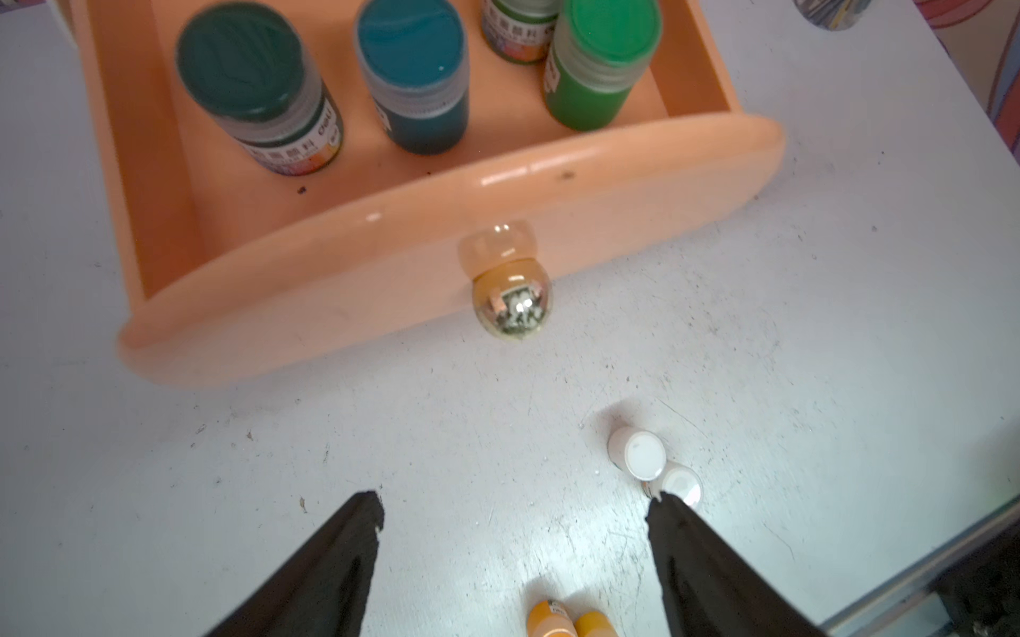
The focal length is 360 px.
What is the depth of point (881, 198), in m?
0.366
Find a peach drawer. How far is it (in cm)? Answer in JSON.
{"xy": [274, 268], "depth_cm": 6.2}
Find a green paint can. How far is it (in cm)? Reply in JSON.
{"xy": [607, 36], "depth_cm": 11.4}
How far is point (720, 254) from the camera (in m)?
0.336
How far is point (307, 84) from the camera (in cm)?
10.5
